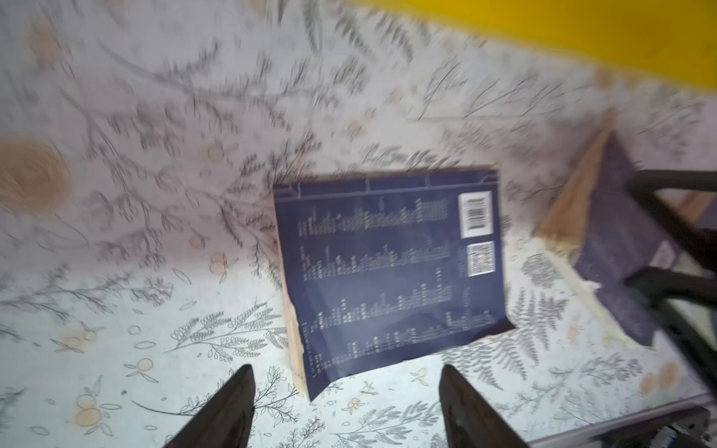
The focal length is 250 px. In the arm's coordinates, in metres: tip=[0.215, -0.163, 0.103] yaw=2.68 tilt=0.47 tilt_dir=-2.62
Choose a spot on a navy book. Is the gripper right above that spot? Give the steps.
Navy book: at (392, 257)
Where the gripper would land: (314, 306)
Gap right in the image ≈ 0.060 m
Gap up in the image ≈ 0.028 m
Image right, in the arm's axes = (cos(yaw), sin(yaw)) = (cos(2.68), sin(2.68)) = (-0.895, 0.445)
Image up, in the arm's axes = (-sin(yaw), cos(yaw)) = (-0.445, -0.895)
Move = gap right × image right + gap up × image up = 0.060 × (-0.895, 0.445) + 0.028 × (-0.445, -0.895) = (-0.066, 0.002) m
New position = tip + move = (0.215, -0.163) + (-0.066, 0.002) = (0.149, -0.161) m
Length of the move = √((-0.066)² + 0.002²) = 0.066 m
Lined up (within 0.02 m)? 0.066 ≥ 0.02, so no
